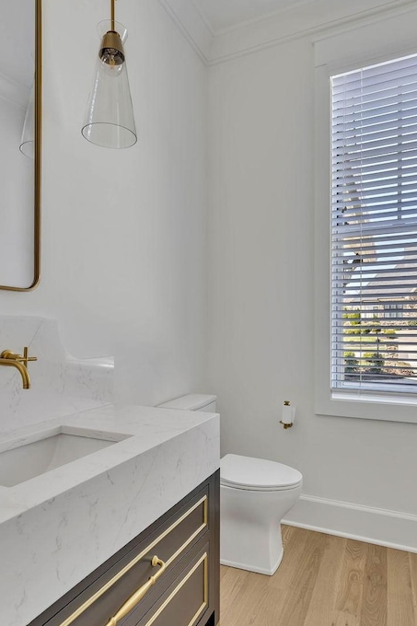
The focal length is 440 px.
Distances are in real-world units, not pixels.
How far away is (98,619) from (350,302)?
1862 millimetres

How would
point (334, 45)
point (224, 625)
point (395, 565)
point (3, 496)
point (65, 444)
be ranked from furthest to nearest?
point (334, 45) → point (395, 565) → point (224, 625) → point (65, 444) → point (3, 496)

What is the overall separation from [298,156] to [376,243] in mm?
660

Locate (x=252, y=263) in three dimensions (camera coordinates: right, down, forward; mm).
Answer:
(259, -289, 2574)

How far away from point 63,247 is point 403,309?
1661 mm

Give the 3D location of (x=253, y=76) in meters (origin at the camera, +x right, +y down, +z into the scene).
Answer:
(0.27, -1.40, 2.61)

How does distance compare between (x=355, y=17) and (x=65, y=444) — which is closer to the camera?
(x=65, y=444)

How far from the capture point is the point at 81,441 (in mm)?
1339

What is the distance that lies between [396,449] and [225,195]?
5.59 ft

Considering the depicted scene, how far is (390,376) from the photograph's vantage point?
226cm

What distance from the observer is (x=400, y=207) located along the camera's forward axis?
7.39ft

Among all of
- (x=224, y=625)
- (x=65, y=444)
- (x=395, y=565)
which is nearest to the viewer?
(x=65, y=444)

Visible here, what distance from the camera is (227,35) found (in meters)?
2.66

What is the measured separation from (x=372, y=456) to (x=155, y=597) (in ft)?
4.89

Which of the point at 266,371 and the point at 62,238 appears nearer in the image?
the point at 62,238

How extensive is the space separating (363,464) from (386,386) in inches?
16.7

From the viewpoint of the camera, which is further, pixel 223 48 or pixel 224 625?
pixel 223 48

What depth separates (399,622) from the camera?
1.63 meters

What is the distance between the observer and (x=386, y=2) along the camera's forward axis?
88.8 inches

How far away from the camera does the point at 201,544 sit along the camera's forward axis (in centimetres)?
139

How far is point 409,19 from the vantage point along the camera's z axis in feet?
7.30

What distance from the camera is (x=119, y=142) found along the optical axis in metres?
1.38

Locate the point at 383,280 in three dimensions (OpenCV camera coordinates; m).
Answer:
(0.91, -0.17, 2.28)
